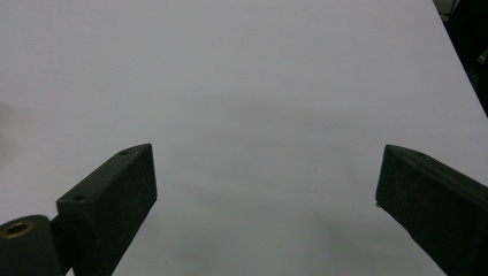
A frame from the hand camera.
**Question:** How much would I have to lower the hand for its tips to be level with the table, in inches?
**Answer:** 0.8

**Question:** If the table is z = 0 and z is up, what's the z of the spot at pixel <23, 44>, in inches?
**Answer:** 0.0

